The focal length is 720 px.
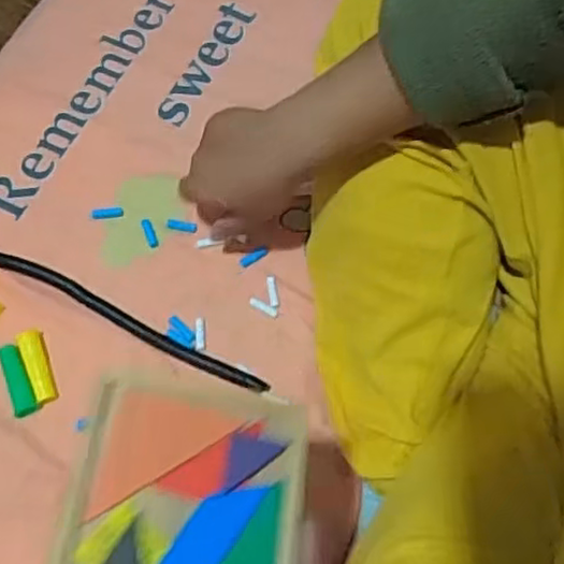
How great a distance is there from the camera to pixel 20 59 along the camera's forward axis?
69.0 centimetres

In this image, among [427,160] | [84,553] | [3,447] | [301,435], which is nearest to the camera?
[84,553]

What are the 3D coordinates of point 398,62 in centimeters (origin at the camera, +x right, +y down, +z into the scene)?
(7.0, -13.2, 42.2)

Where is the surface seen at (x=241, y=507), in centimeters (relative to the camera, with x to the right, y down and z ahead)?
(-1.9, 10.3, 34.8)

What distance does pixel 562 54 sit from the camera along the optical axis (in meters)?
0.406

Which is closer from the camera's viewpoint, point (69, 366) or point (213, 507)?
point (213, 507)

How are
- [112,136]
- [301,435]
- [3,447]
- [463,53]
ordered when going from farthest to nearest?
1. [112,136]
2. [3,447]
3. [463,53]
4. [301,435]

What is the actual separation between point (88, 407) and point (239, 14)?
0.406 meters

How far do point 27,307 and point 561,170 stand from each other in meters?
0.432

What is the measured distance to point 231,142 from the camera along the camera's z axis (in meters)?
0.523

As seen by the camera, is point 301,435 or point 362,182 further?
point 362,182

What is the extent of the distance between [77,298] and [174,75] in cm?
23.8

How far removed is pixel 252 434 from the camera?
0.365m

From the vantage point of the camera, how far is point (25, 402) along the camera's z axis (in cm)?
57.6

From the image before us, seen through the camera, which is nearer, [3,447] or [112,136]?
[3,447]

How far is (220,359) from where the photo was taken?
597 mm

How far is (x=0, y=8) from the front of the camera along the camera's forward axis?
1229 mm

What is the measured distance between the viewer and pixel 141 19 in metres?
0.699

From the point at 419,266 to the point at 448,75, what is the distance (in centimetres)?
14.9

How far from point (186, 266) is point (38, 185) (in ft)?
0.510

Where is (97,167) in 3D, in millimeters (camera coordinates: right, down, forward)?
(-169, -105, 645)

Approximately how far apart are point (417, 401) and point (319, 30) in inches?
15.14

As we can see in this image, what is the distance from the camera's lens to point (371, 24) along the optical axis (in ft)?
1.612
